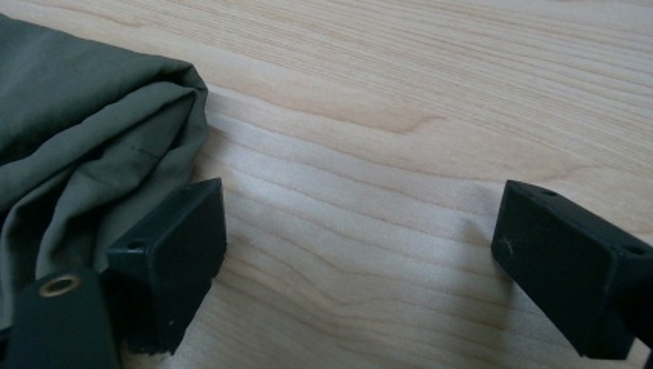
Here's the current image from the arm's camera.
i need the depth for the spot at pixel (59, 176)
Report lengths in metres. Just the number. 0.081
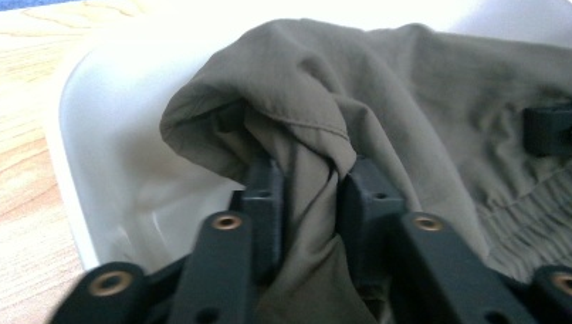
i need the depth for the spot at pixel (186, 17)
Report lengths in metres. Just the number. 0.109
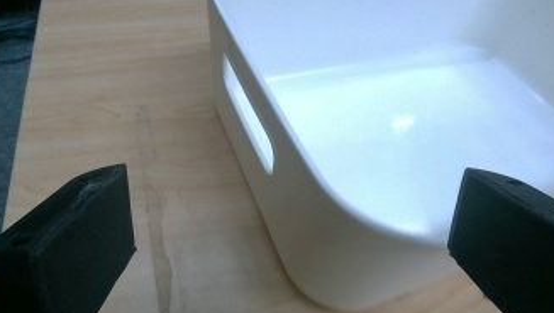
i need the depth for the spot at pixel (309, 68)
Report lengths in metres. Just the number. 0.300
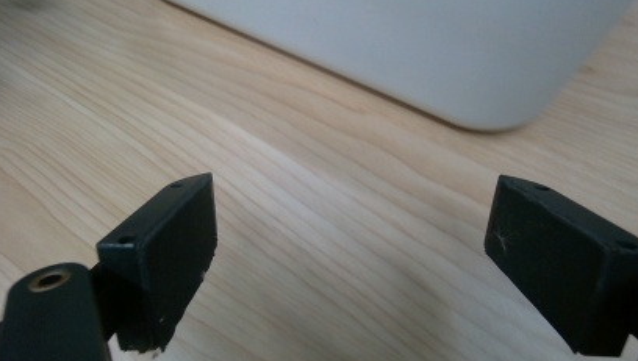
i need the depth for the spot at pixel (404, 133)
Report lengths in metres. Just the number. 0.158
